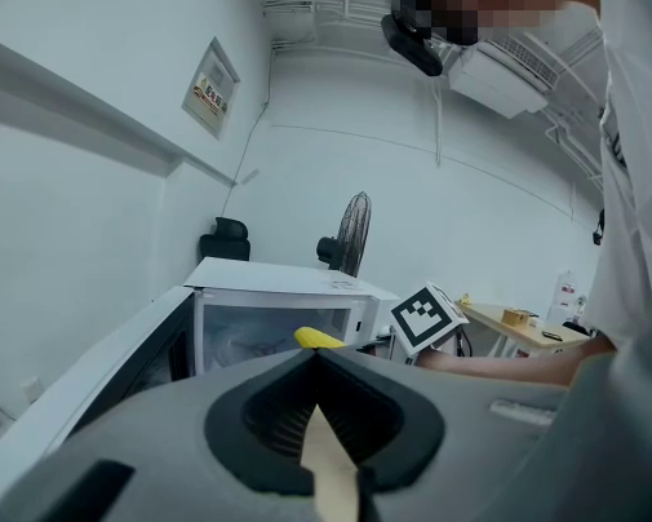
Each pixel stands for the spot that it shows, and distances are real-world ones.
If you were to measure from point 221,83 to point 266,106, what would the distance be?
2.293 feet

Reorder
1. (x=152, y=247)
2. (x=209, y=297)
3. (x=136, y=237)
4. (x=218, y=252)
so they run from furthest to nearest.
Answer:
(x=218, y=252), (x=152, y=247), (x=136, y=237), (x=209, y=297)

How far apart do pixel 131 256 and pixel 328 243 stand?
111.9 centimetres

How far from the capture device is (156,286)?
3.099ft

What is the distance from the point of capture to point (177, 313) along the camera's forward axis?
186 mm

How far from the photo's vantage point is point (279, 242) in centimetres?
167.4

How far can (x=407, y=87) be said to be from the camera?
1.540m

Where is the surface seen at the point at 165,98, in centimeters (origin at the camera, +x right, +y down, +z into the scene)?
(-73.6, -76.1, 56.6)

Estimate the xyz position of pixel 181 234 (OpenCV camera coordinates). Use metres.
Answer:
(-0.910, -0.164, 1.036)

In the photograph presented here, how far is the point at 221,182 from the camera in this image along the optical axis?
134.4 centimetres

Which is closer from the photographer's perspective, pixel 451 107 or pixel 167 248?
pixel 167 248

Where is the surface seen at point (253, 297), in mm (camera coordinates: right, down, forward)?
(-118, 61, 303)

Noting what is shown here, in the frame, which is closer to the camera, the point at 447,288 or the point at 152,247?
the point at 152,247

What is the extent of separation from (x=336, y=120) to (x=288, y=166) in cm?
63.6

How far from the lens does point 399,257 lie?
5.627 ft

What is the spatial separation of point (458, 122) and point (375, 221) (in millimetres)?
1498

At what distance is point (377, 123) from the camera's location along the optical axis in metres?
1.589

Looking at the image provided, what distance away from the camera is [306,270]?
0.576m

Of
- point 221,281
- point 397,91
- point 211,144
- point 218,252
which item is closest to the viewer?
point 221,281

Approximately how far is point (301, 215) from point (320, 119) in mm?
945

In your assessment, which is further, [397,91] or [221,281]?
[397,91]

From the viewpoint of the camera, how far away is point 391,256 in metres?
1.712

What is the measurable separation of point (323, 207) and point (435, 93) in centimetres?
174.6
